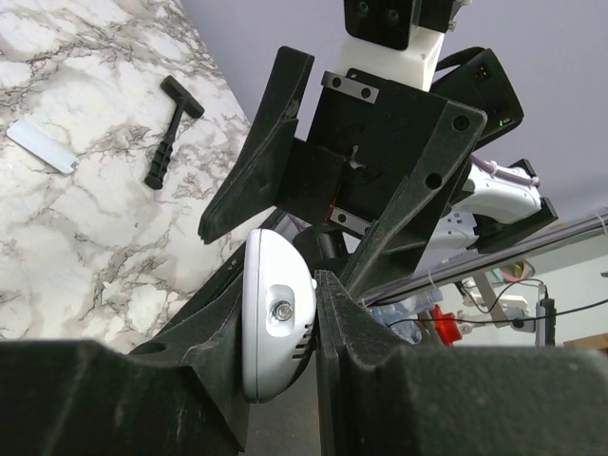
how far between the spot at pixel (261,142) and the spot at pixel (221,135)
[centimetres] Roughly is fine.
48 centimetres
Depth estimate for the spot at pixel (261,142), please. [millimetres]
207 millimetres
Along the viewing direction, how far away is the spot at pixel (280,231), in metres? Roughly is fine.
0.69 metres
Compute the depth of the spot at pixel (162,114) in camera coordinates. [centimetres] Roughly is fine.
53 centimetres
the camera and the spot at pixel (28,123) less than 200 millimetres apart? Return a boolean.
false
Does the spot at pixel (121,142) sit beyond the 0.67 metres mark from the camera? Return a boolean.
false
